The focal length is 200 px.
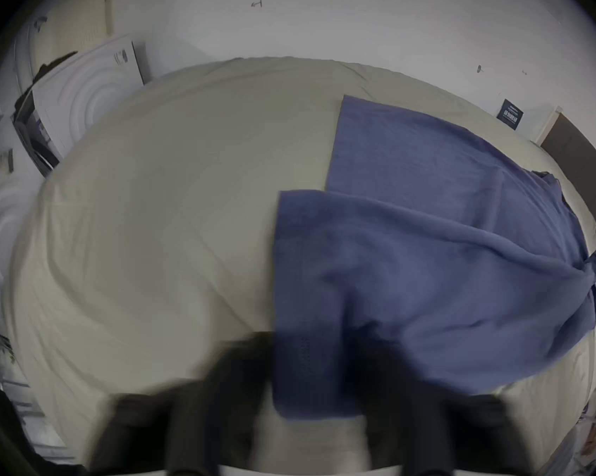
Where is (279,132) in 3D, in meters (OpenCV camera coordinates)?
(-0.023, -0.125, 0.215)

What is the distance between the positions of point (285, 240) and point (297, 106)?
21.8 cm

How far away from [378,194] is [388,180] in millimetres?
26

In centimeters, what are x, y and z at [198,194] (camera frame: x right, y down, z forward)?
(-9.1, -4.0, 16.7)

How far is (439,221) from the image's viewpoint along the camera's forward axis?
6.55 inches

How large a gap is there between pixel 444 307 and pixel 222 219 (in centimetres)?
20.8

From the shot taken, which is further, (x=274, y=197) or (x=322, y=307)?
(x=274, y=197)

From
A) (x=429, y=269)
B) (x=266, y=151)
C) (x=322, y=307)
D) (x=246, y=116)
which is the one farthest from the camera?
(x=246, y=116)

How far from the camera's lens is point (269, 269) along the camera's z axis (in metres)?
0.136

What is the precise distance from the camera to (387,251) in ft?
0.513

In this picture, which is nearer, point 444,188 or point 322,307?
point 322,307

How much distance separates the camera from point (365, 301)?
0.134 m

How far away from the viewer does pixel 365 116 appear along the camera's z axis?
0.238 meters

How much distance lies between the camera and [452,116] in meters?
0.305

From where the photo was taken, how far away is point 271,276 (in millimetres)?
134

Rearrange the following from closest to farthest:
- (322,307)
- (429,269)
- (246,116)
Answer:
(322,307), (429,269), (246,116)

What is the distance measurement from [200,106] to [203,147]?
150mm

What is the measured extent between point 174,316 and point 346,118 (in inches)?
11.35

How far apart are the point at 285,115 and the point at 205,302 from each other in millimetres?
243

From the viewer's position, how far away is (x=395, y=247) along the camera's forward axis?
160mm

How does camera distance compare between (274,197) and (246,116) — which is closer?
(274,197)

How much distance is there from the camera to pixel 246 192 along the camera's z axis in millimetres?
167

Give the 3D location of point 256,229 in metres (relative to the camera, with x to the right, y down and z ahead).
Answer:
(-0.032, -0.007, 0.149)
